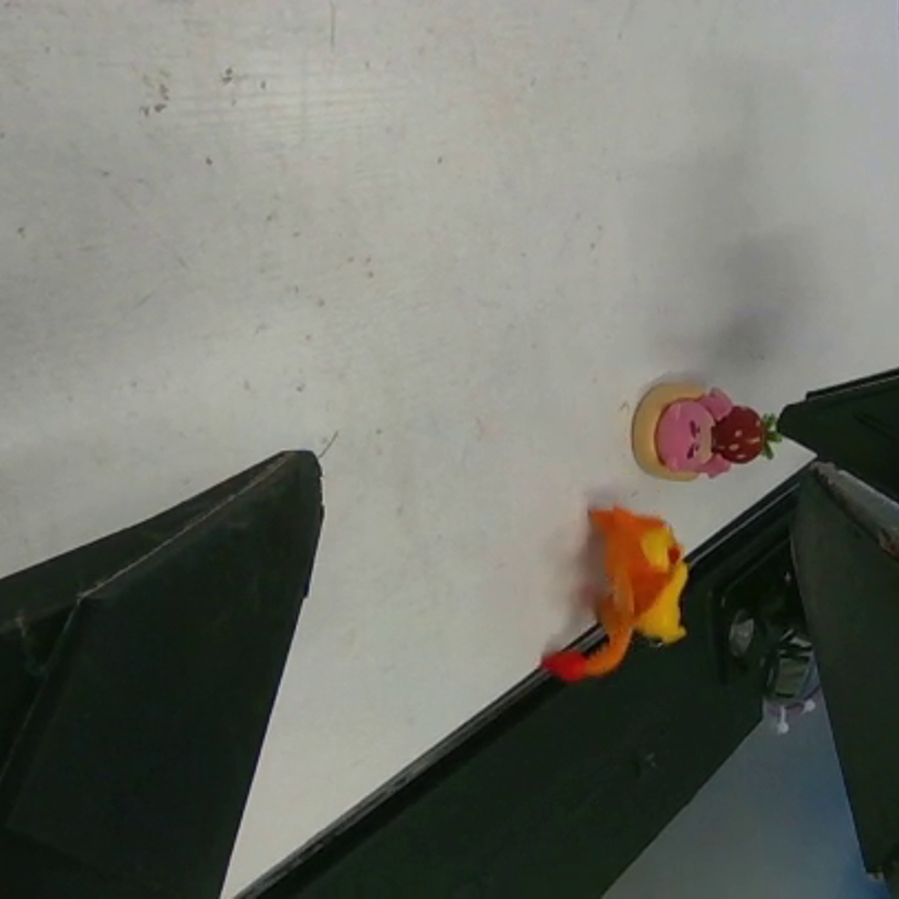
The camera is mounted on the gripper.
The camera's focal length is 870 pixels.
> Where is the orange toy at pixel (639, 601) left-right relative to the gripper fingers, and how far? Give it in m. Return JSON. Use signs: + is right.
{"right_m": 0.031}
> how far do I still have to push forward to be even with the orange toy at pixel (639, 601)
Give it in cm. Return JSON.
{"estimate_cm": 10.3}
